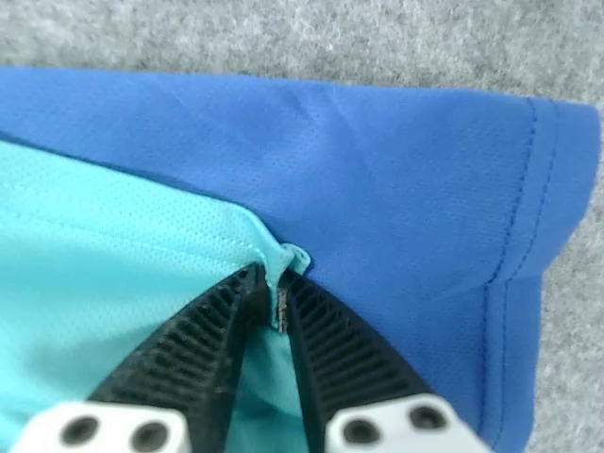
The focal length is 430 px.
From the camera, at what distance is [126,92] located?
0.354ft

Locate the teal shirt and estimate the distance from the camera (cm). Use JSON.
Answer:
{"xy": [114, 244], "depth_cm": 11.6}

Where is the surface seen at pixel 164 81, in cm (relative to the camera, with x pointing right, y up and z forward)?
(-3.4, 3.5, 10.9)

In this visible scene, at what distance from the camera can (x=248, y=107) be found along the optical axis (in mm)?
112

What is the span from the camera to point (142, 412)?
7.5 cm

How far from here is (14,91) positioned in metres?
0.105

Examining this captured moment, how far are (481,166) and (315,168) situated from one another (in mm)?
45

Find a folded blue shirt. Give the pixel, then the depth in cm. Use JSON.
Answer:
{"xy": [377, 160], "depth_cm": 11.6}

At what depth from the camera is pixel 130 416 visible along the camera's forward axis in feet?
0.242

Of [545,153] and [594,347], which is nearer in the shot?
[545,153]

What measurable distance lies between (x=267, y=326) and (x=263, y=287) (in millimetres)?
14

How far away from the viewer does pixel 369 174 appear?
11.8 centimetres

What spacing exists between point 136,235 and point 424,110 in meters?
0.083

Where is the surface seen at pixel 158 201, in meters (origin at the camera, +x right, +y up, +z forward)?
(-0.037, 0.005, 0.114)

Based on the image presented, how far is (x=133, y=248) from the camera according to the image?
11.7 centimetres

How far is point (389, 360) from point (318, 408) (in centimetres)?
2.0

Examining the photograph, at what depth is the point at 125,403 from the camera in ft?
0.264

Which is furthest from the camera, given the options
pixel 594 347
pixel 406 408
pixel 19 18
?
pixel 594 347

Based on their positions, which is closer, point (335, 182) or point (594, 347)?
point (335, 182)
